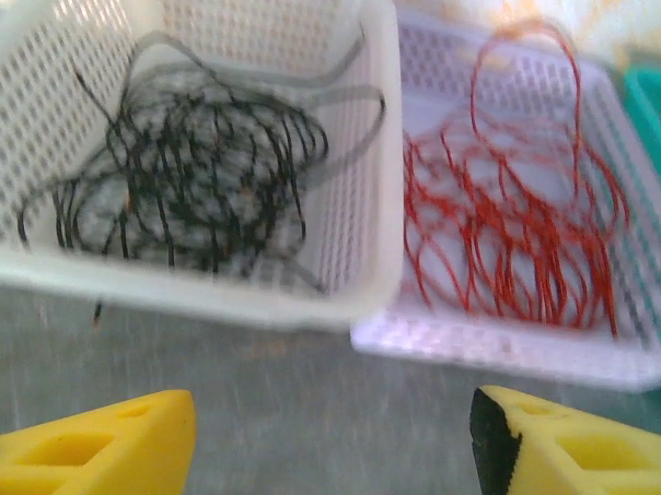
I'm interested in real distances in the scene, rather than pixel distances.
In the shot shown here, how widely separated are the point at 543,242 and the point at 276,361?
0.887 ft

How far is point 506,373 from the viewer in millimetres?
325

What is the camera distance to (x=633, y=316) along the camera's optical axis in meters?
0.357

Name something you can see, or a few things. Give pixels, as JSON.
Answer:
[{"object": "black cables", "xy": [186, 174]}, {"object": "teal basket", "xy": [656, 109]}]

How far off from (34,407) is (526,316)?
0.353 meters

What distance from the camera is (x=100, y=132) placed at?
1.136ft

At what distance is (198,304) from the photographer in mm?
195

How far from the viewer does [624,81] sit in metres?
0.410

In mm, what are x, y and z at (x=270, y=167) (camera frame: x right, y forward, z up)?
(-51, 367, 68)

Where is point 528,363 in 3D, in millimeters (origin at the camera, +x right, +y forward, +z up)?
(140, 306, -82)

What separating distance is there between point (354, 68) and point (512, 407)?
0.380 metres

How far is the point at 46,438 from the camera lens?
0.071 m

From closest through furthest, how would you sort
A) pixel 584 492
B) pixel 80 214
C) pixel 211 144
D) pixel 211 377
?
pixel 584 492 < pixel 211 377 < pixel 80 214 < pixel 211 144

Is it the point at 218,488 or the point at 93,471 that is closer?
the point at 93,471

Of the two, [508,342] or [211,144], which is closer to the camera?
[508,342]

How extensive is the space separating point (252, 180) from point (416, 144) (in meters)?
0.179

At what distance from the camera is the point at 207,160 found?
1.179ft

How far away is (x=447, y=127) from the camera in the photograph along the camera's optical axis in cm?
46.4
